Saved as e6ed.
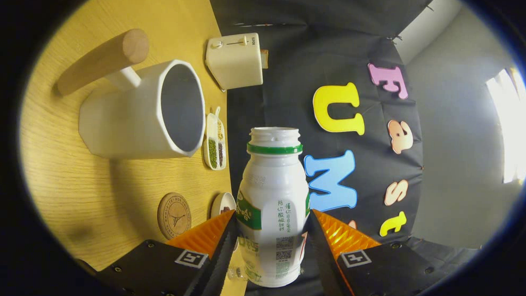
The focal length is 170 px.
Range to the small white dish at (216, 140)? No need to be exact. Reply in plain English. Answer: It's about 47 centimeters away.
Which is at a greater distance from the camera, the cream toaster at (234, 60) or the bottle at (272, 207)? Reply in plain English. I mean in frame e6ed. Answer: The more distant is the cream toaster.
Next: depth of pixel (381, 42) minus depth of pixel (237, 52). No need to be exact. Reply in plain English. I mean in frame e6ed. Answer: It's 37 centimeters deeper.
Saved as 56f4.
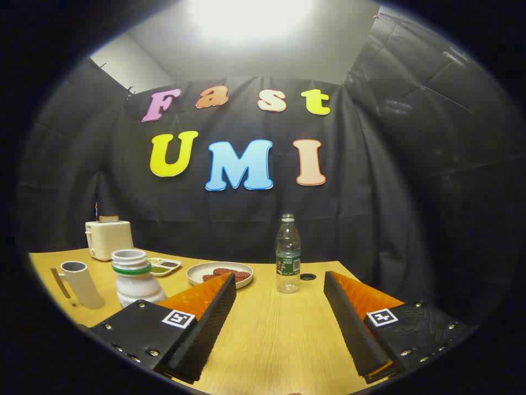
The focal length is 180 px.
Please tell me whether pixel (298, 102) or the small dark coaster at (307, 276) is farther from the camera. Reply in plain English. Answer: Pixel (298, 102) is further.
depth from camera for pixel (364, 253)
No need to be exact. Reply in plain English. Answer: 74 centimeters or so.
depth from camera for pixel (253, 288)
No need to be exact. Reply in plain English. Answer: 41 centimeters or so.
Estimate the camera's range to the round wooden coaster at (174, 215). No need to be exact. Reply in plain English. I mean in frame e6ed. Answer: It's 22 centimeters away.
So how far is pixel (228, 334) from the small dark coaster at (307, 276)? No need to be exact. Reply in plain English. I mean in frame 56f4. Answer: ~33 centimeters
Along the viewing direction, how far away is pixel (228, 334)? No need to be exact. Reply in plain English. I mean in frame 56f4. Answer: The depth is 21 centimeters.
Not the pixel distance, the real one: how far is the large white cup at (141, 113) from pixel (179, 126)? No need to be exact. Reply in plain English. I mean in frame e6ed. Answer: It's about 6 centimeters.
